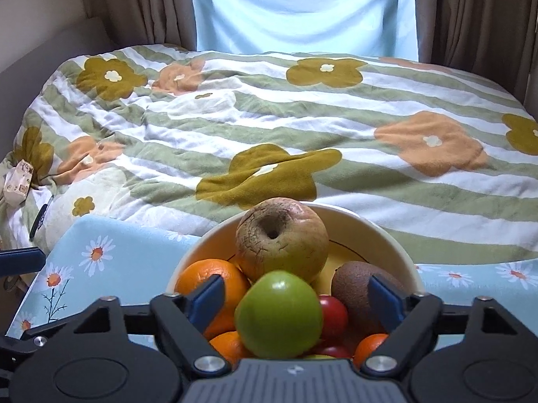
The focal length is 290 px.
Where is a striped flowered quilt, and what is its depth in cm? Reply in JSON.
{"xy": [291, 126], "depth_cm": 72.8}
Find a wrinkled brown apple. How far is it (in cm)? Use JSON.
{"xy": [283, 240], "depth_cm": 19.9}
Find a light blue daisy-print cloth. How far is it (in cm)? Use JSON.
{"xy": [107, 259], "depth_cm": 27.5}
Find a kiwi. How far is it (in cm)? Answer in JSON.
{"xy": [353, 283], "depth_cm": 20.2}
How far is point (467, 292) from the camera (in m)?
0.222
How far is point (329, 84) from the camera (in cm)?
84.7
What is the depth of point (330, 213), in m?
0.254
